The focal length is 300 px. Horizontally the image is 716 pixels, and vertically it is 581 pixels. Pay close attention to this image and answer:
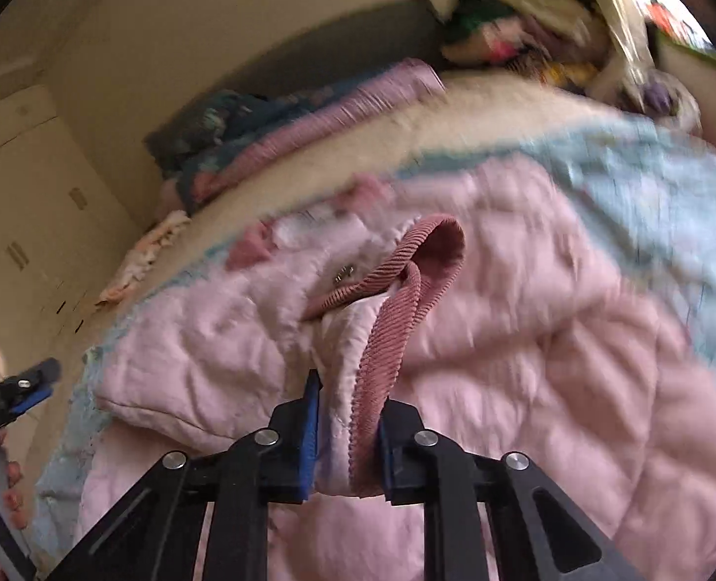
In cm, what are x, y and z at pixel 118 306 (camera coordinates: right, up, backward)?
(-78.5, -4.2, -76.6)

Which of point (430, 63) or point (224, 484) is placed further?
point (430, 63)

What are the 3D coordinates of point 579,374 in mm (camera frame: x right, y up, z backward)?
(113, -41, -118)

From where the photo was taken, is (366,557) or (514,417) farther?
(514,417)

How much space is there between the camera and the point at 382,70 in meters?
1.004

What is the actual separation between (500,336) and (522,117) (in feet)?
1.892

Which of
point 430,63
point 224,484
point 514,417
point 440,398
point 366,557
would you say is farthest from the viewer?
point 430,63

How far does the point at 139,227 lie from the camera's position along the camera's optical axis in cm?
226.0

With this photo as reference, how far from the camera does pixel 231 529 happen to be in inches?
1.63

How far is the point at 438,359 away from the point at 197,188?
1300mm

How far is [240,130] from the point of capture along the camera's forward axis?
1.182 meters

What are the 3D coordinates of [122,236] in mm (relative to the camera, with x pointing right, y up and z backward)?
(-2075, 515, -2052)

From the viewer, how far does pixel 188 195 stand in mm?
1159

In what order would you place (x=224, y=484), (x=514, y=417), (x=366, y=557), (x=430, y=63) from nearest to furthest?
(x=224, y=484)
(x=366, y=557)
(x=514, y=417)
(x=430, y=63)

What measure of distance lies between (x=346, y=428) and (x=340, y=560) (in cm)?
8.3

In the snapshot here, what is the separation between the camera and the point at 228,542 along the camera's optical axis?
0.124ft

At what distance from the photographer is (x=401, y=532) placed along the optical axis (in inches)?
4.03

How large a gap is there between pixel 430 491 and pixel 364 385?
0.140ft

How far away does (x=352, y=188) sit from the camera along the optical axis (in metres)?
0.405

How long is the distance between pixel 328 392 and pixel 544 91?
3.026 feet

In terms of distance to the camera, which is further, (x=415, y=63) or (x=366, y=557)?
(x=415, y=63)

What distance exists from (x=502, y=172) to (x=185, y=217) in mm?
1234

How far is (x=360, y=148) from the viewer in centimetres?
70.3
